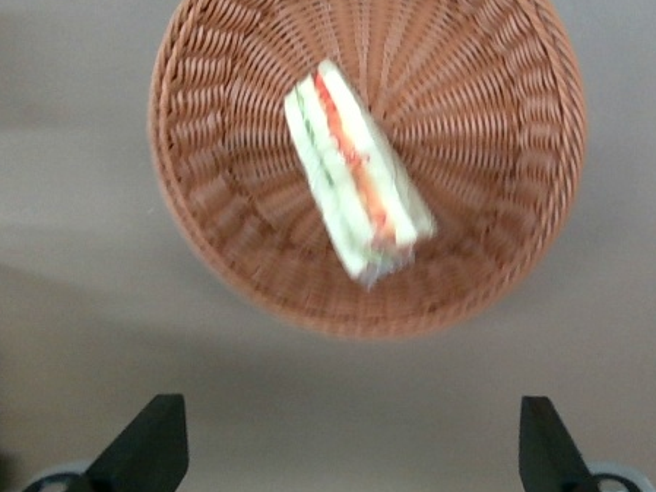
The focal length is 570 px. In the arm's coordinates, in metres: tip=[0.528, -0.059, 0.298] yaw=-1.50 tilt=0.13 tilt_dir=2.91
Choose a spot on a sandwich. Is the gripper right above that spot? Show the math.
Sandwich: at (355, 186)
Going straight down, the gripper lands at: (387, 229)
Error right in the picture ≈ -0.021 m
Error up in the picture ≈ 0.021 m
Picture right, in the arm's axes = (cos(yaw), sin(yaw)) = (cos(-1.50), sin(-1.50)) = (0.071, -0.997)
Picture up, in the arm's axes = (-sin(yaw), cos(yaw)) = (0.997, 0.071)
Move = error right * picture right + error up * picture up = -0.021 * (0.071, -0.997) + 0.021 * (0.997, 0.071) = (0.019, 0.022) m
Target = tip + move = (0.528, -0.059) + (0.019, 0.022) = (0.547, -0.037) m
Distance to move = sqrt(0.019^2 + 0.022^2) = 0.029 m
Lined up (within 0.02 m)? 0.029 >= 0.02, so no
